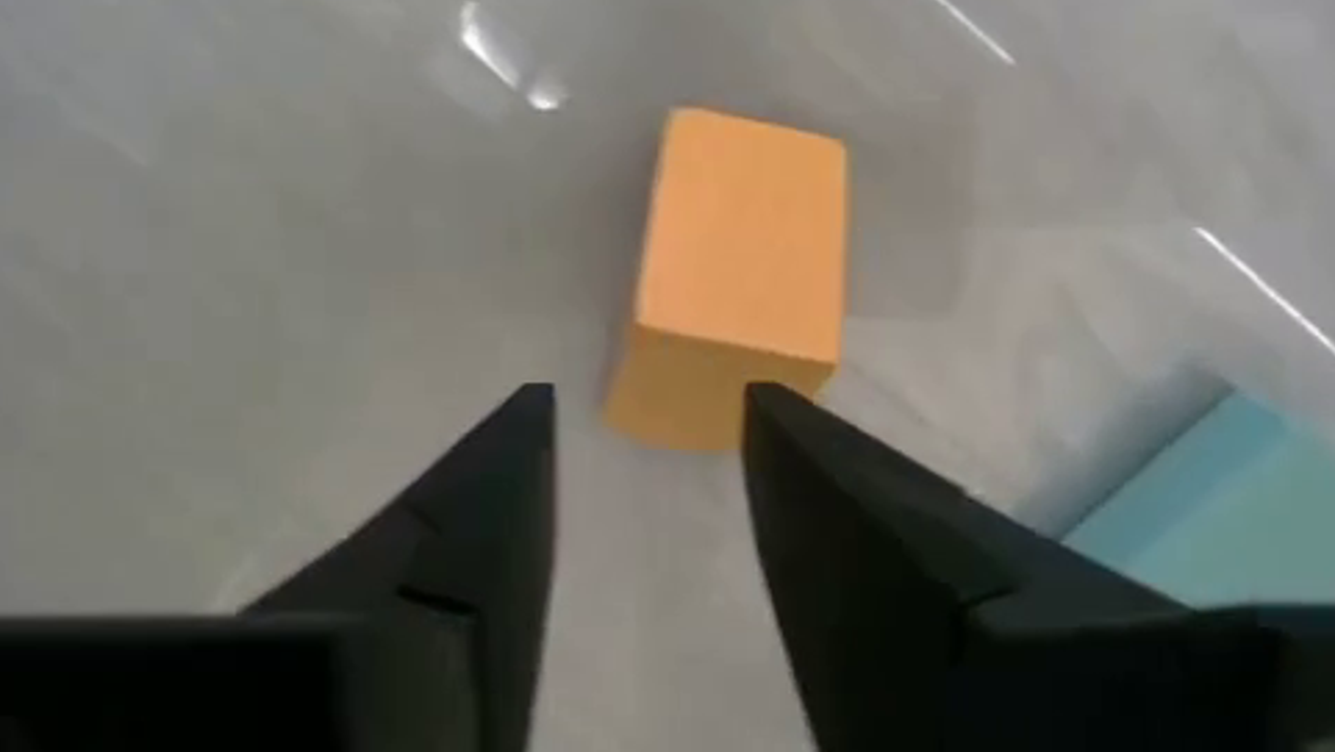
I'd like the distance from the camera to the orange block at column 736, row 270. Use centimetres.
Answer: It's about 13 centimetres away.
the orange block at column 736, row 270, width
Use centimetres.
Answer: 3 centimetres or so.
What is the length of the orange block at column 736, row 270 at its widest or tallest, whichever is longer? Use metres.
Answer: That's around 0.06 metres.
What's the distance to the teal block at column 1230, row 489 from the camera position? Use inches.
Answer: It's about 6 inches away.
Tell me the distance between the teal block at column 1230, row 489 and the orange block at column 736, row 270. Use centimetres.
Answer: Approximately 9 centimetres.
